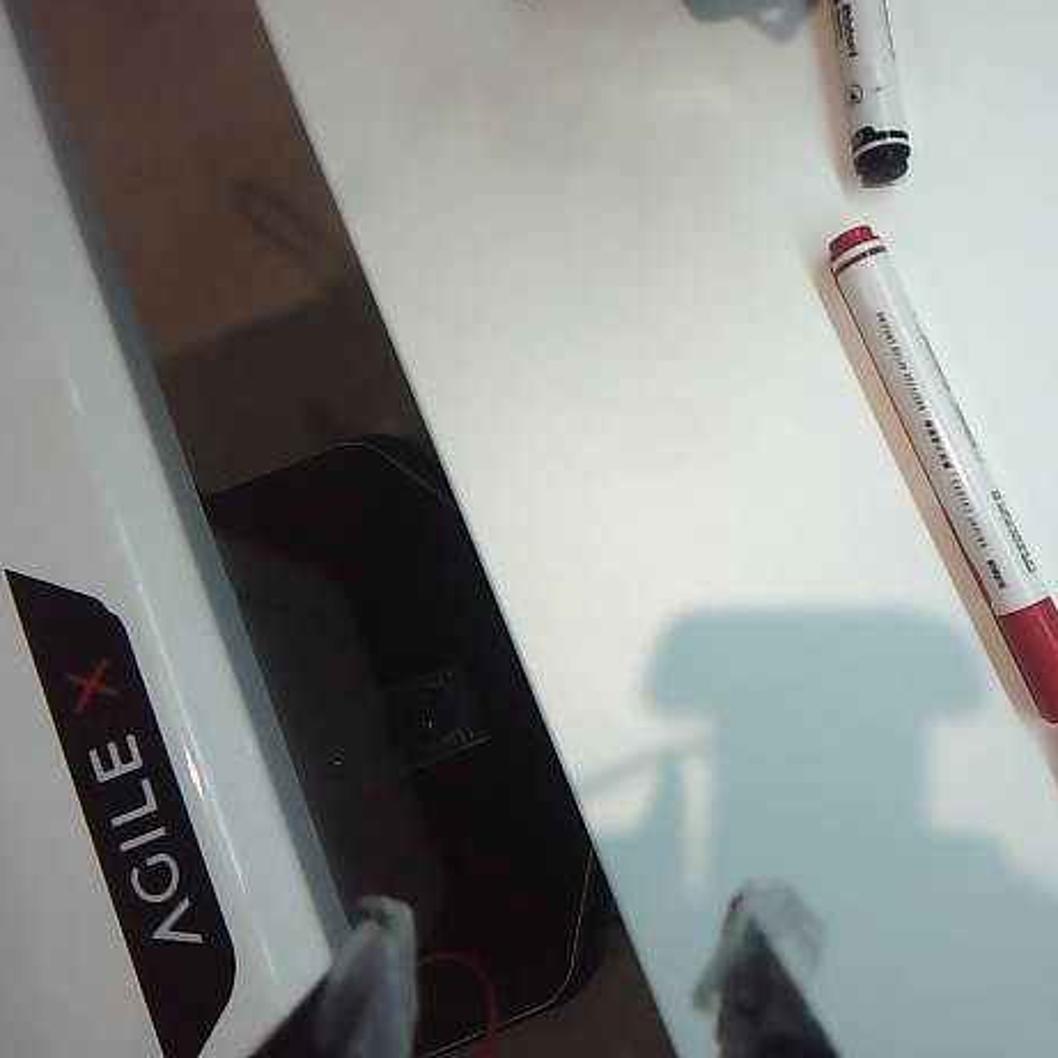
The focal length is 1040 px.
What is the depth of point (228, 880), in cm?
28.5
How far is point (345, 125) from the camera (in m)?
0.314
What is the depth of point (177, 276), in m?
1.183
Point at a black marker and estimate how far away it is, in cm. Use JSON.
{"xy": [868, 72], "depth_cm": 30.2}
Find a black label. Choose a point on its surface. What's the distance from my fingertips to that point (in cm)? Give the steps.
Where the fingertips would meet: at (572, 910), depth: about 9.6 cm
Black label: at (106, 829), depth: about 28.8 cm
Ahead = object depth - fingertip depth = 28.8 - 9.6 = 19.2 cm
Right of the fingertips: about -14.6 cm
Down from the fingertips: about 5.2 cm
Distance = sqrt(ahead^2 + right^2 + down^2) = sqrt(19.2^2 + (-14.6)^2 + 5.2^2) = 24.7 cm
